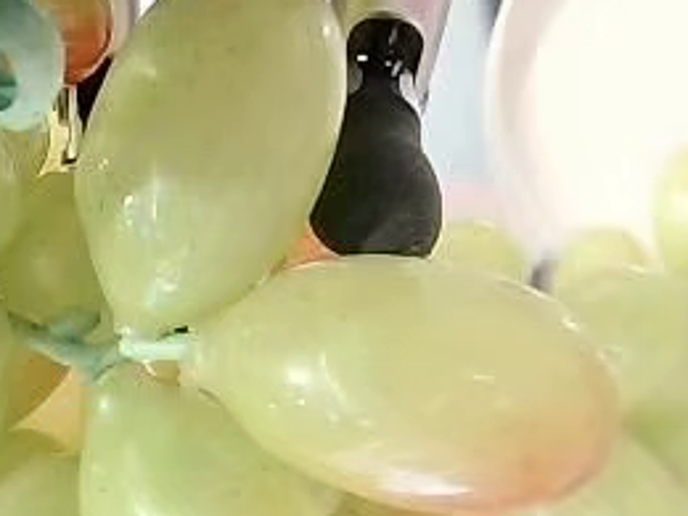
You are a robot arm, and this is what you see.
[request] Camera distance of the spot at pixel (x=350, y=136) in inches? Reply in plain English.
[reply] Roughly 4.8 in from the viewpoint.
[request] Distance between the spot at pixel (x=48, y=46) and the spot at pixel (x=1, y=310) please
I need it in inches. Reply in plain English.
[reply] Approximately 1.2 in.
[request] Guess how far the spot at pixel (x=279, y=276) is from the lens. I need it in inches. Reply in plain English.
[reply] 3.4 in.
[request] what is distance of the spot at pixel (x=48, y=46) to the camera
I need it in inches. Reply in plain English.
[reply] Depth: 2.9 in.
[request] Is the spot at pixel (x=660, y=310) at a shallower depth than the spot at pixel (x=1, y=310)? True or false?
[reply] false
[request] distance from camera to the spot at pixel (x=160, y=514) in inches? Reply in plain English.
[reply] Roughly 3.0 in from the viewpoint.
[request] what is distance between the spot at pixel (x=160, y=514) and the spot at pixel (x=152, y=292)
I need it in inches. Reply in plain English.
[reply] 0.9 in
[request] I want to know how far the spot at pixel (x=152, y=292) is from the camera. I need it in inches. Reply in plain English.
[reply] Somewhere near 3.2 in.
